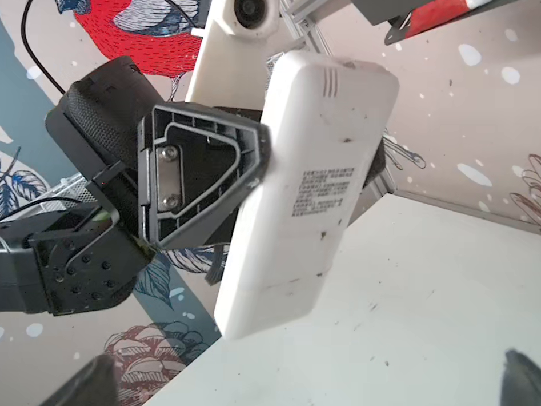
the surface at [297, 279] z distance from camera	182 mm
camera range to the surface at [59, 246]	279 mm
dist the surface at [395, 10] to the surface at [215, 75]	192 mm
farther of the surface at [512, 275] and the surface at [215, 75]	The surface at [512, 275]
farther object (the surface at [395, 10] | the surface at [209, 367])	The surface at [209, 367]
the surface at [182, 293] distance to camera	802 mm
